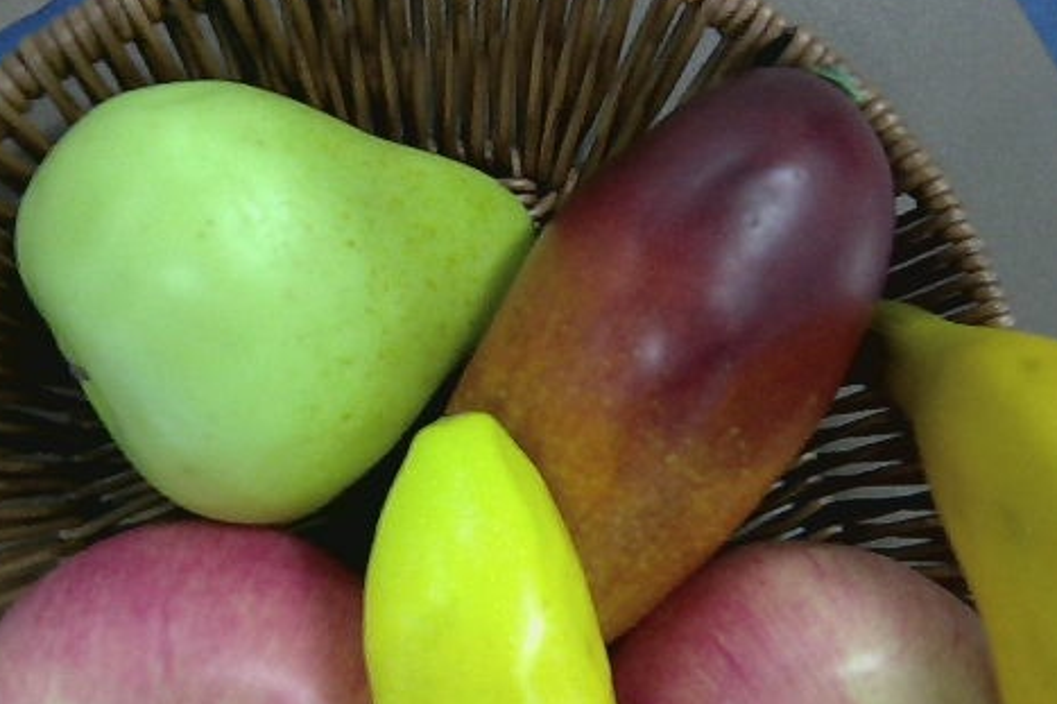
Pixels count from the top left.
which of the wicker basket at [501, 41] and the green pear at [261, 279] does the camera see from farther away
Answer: the wicker basket
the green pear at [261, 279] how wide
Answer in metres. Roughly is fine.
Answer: 0.07 m
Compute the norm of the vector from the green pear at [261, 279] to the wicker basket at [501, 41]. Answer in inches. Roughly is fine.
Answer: 3 in
